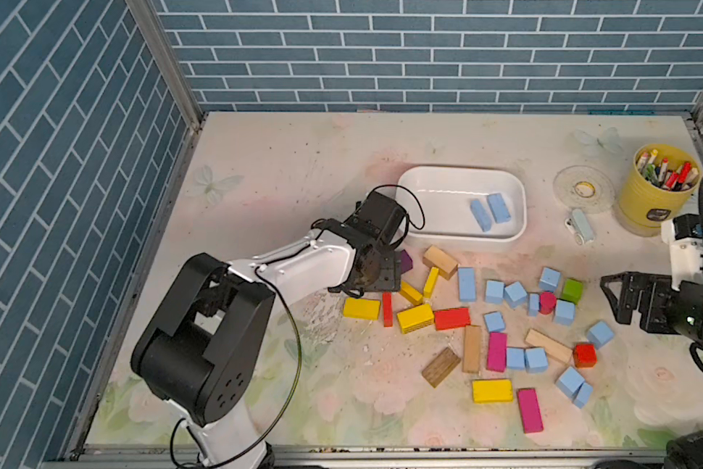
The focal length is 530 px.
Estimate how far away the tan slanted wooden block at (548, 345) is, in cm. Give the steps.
True size ≈ 8.5 cm
Edges: (524, 333), (572, 357)
Size in the image = sqrt((572 - 524)^2 + (357 - 333)^2) = 54 px
Distance = focal length * true size / size in the image = 530 * 8.5 / 54 = 83.4 cm
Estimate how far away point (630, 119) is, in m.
1.273
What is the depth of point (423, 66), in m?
1.166
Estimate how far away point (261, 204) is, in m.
1.080
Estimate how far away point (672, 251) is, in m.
0.653
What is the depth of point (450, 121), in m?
1.231
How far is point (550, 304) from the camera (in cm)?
91.1
